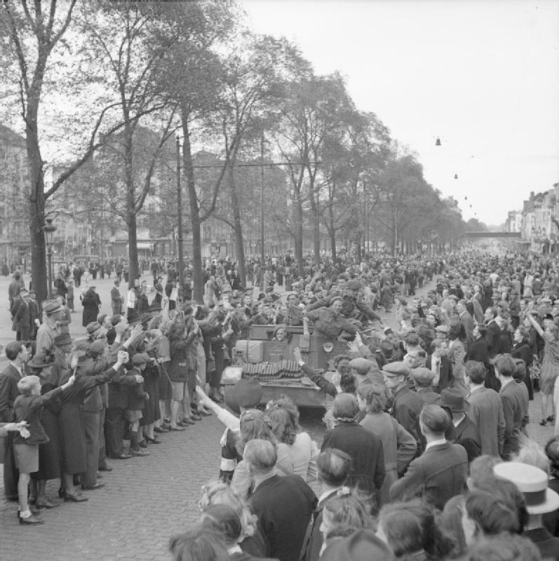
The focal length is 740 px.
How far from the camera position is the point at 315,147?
49.6 m

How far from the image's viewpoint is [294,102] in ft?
155

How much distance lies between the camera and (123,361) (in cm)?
909

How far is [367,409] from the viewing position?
6.43m

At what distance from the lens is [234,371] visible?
1145 cm

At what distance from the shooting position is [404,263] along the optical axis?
5881cm

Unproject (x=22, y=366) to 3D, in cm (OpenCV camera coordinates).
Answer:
(-300, 100, 859)

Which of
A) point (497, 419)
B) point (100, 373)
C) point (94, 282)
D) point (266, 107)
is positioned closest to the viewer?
point (497, 419)

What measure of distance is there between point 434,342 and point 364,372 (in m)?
4.20

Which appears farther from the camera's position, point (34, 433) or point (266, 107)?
point (266, 107)

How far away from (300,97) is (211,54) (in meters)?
21.6

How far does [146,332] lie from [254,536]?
7035 millimetres

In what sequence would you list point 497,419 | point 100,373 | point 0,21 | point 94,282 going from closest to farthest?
point 497,419 < point 100,373 < point 0,21 < point 94,282

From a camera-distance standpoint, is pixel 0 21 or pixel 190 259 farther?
pixel 190 259

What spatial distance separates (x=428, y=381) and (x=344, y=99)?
43.7m

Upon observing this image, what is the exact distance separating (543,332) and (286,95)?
88.2 ft

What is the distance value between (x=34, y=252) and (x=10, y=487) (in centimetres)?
1411

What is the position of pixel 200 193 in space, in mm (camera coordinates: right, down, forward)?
(-4371, -4816, 40594)

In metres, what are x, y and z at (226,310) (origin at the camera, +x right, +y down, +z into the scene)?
(-1.12, 0.63, 15.46)

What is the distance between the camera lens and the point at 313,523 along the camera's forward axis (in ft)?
15.0

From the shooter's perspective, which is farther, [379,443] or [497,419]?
[497,419]

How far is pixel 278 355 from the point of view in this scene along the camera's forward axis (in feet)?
42.3

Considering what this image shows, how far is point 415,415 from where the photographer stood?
725 centimetres
